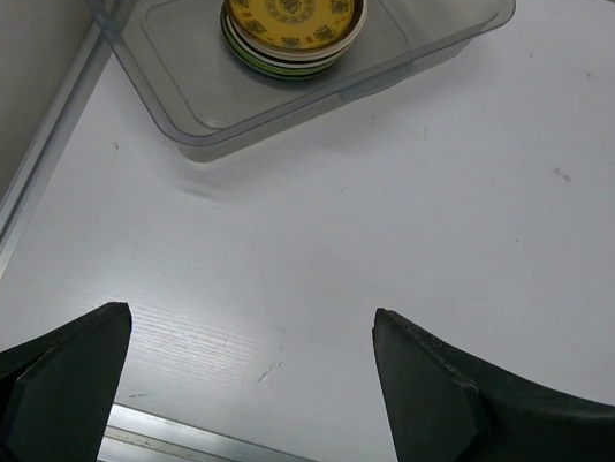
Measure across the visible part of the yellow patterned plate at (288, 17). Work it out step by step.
Real span ≈ 13.7 cm
Opposite edges: (232, 18), (358, 18)
Span in the image = 358 - 232 = 126 px
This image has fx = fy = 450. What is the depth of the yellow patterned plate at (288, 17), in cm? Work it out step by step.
Distance from the camera = focal length × real span / span in the image = 450 × 13.7 / 126 = 48.9 cm
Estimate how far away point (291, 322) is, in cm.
44.3
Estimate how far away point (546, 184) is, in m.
0.529
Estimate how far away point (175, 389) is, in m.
0.412
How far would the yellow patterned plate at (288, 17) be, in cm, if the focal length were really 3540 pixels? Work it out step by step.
Distance from the camera = focal length × real span / span in the image = 3540 × 13.7 / 126 = 384.9 cm
